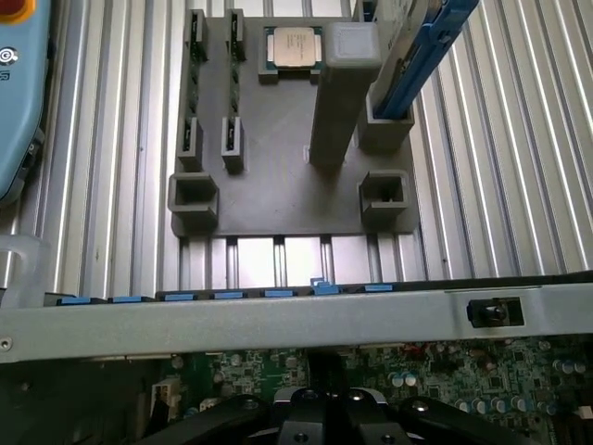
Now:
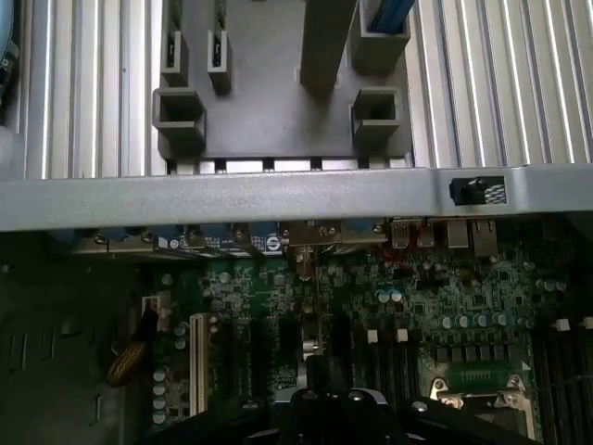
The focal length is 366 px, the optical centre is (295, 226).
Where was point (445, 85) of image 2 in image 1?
[448, 162]
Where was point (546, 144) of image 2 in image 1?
[550, 218]
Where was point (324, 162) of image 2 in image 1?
[334, 239]
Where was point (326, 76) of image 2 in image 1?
[334, 157]
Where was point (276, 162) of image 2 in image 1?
[287, 239]
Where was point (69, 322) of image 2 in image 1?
[80, 427]
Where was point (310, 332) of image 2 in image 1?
hidden
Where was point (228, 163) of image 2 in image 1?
[239, 240]
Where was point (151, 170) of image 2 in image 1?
[164, 247]
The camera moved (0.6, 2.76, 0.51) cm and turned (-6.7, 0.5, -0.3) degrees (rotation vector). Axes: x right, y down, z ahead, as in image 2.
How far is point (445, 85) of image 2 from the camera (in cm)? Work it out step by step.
Match in image 1: (448, 162)
Lens distortion: small
With the camera's turn undone = (448, 162) rotated by (6.7, -0.5, 0.3) degrees = (449, 118)
Parallax in y = 118 - 85 = 33 px
Pixels from centre = 118 - 226 = -108 px
Depth = (focal length · move down - pixels from centre · move ahead) / parallax = (366 · 2.76 - (-108) · 0.51) / 33 = (1010.16 - (-55.08)) / 33 = 1065.24 / 33 = 32.3 cm
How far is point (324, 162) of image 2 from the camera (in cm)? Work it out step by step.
Match in image 1: (334, 239)
Lens distortion: small
With the camera's turn undone = (334, 239) rotated by (6.7, -0.5, 0.3) degrees = (331, 196)
Parallax in y = 196 - 162 = 34 px
Pixels from centre = 196 - 226 = -30 px
Depth = (focal length · move down - pixels from centre · move ahead) / parallax = (366 · 2.76 - (-30) · 0.51) / 34 = (1010.16 - (-15.3)) / 34 = 1025.46 / 34 = 30.2 cm
